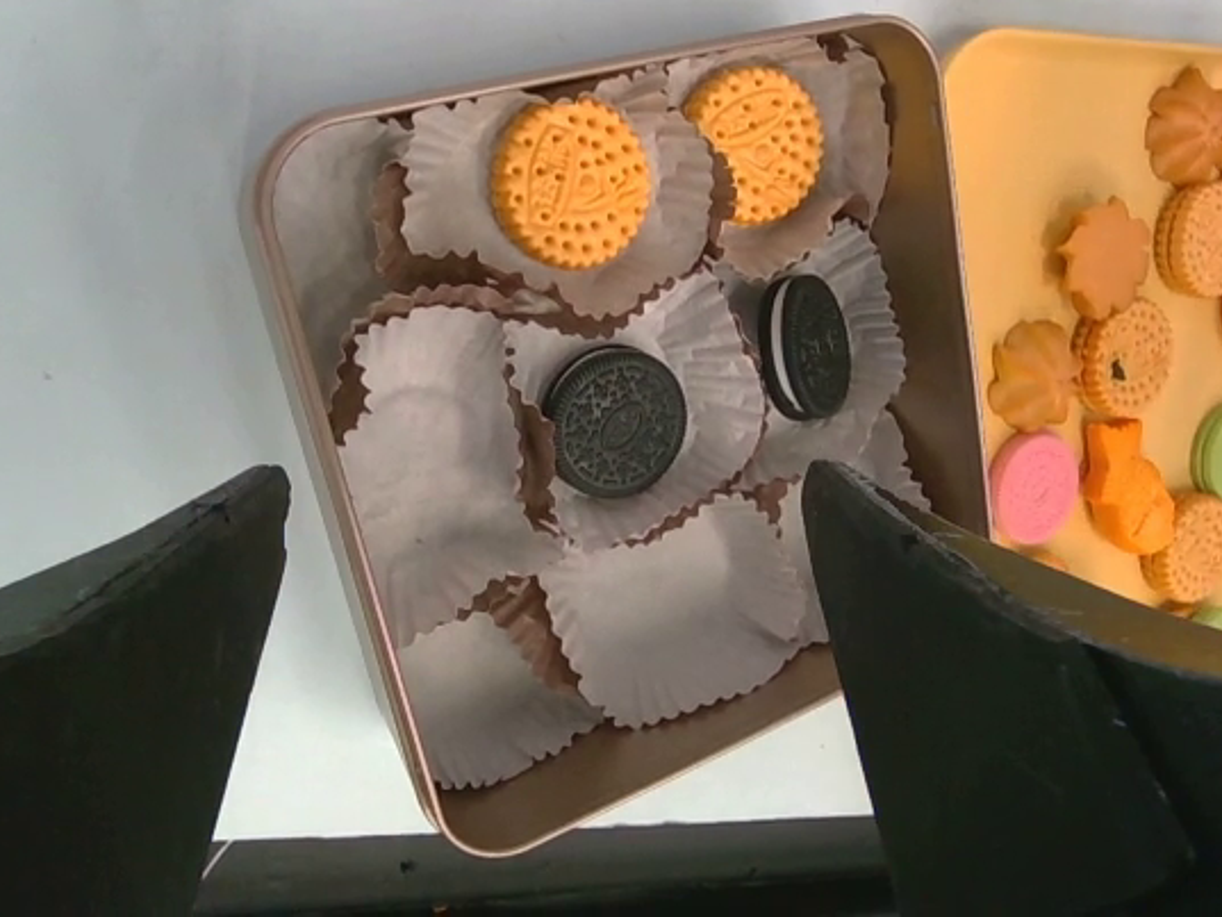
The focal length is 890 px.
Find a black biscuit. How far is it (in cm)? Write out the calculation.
Pixel: (615, 403)
Edge pixels: (602, 349), (633, 491)
Span in the image = √((633 - 602)² + (491 - 349)²) = 145 px
Actual span ≈ 4.4 cm
Depth = focal length × actual span / span in the image = 890 × 4.4 / 145 = 27.0 cm
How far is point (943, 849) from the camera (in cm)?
9.8
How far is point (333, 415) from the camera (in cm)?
21.9
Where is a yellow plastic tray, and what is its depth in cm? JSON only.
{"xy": [1050, 108], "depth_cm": 33.0}
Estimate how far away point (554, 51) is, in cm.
25.8
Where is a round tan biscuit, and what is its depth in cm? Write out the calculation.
Pixel: (756, 114)
Edge pixels: (731, 68), (793, 205)
Span in the image = √((793 - 731)² + (205 - 68)²) = 150 px
Actual span ≈ 4.5 cm
Depth = focal length × actual span / span in the image = 890 × 4.5 / 150 = 26.7 cm
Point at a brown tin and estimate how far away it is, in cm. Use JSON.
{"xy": [604, 767], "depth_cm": 24.4}
